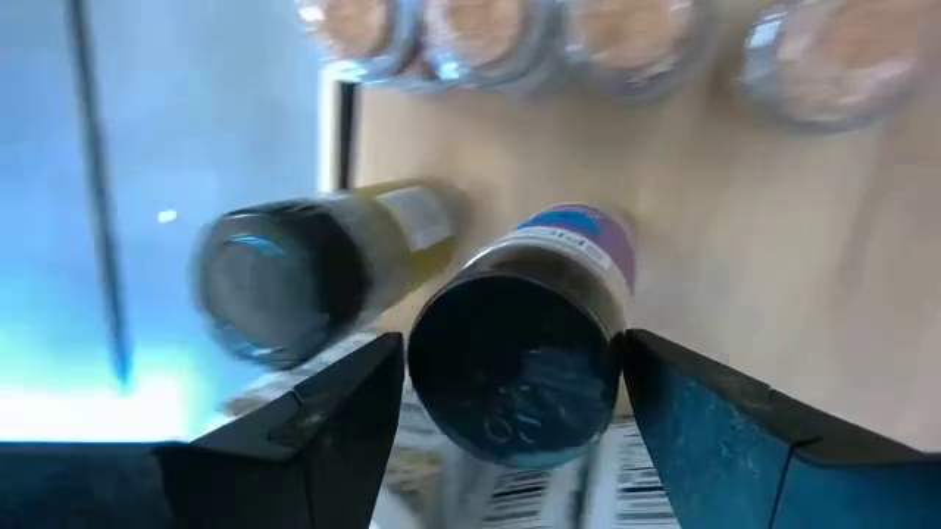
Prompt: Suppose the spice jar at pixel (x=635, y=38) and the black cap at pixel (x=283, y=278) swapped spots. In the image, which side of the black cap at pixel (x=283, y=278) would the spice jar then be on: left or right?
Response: left

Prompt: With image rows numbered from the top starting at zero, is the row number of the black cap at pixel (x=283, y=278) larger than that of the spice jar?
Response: yes

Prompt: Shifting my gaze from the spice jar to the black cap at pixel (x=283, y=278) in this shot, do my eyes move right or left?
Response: left

